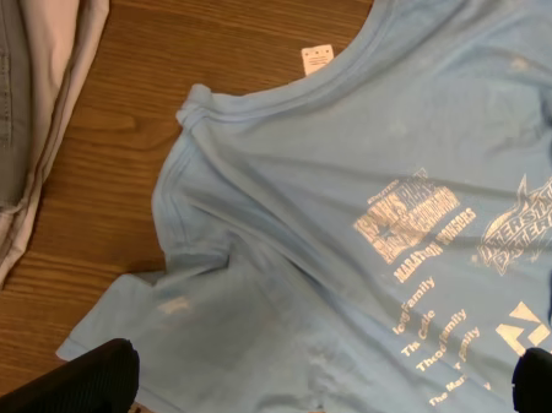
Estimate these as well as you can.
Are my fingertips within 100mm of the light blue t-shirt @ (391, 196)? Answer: no
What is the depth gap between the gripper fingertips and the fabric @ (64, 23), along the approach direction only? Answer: I'd say 24.2cm.
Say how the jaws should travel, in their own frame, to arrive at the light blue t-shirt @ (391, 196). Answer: It's 5.4cm right, 6.0cm down and 24.8cm forward.
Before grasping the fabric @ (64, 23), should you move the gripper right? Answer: no
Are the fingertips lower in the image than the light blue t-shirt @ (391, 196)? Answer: Yes.
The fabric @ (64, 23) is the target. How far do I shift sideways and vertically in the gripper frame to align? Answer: It's 18.8cm left and 7.5cm up in the gripper's frame.
